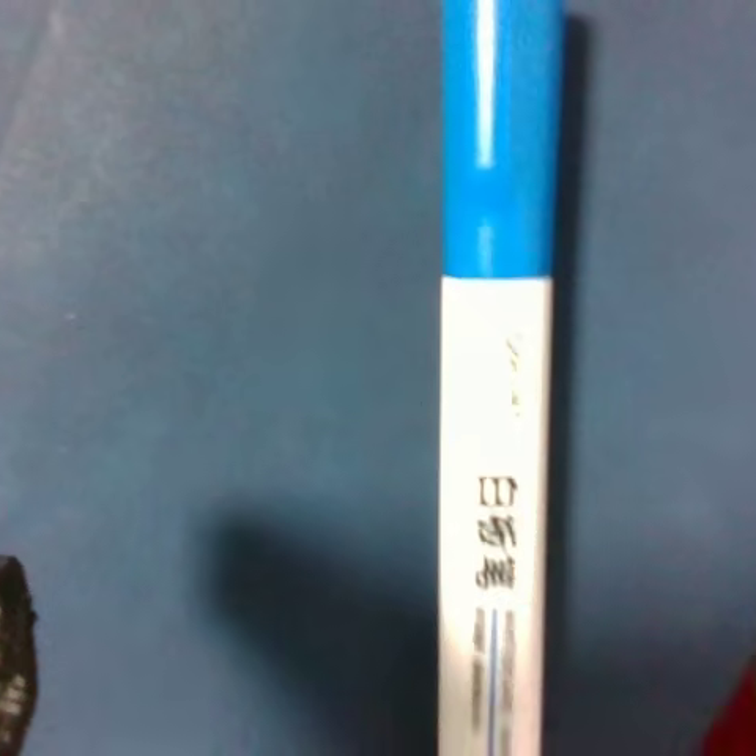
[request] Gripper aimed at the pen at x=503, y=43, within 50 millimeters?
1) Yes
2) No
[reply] 2
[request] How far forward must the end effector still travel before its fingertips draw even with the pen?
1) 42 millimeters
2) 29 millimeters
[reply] 2
